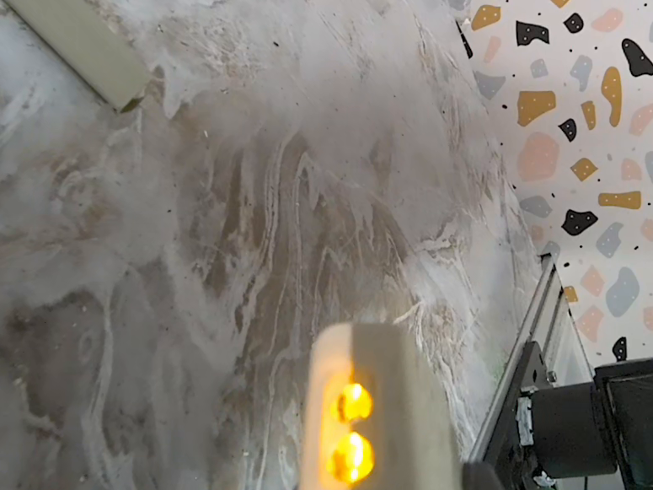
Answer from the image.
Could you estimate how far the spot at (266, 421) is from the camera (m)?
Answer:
0.240 meters.
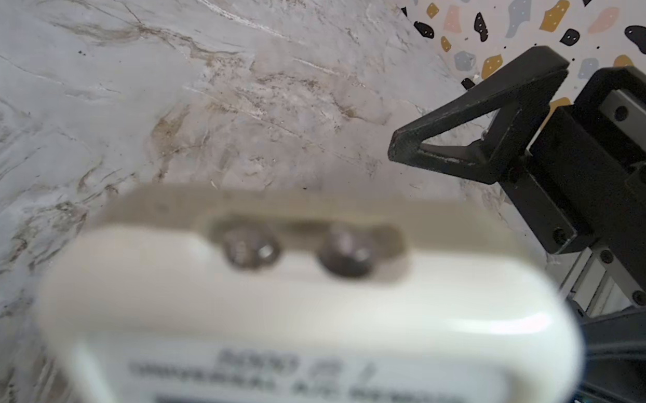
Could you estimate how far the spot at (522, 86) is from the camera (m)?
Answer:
0.170 meters.
